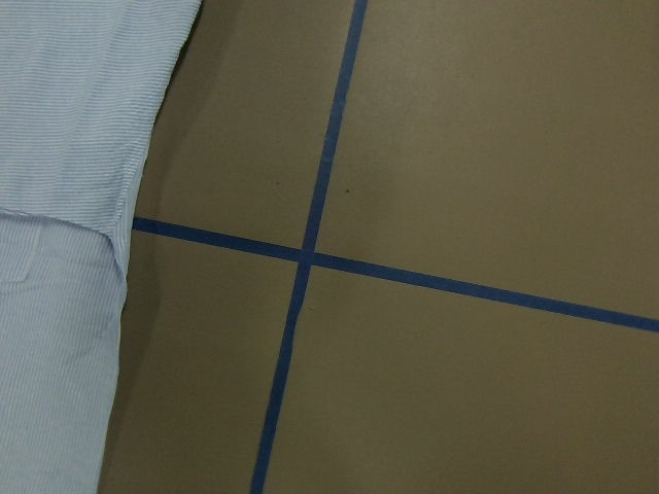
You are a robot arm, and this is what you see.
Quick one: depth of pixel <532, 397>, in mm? 371 mm.
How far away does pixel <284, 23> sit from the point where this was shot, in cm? The depth is 37.5 cm.
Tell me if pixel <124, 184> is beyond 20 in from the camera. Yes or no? no
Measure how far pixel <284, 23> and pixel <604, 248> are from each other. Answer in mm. roughly 313 mm
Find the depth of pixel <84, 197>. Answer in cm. Around 34.5 cm.
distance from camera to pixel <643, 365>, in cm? It's roughly 37.9 cm from the lens.
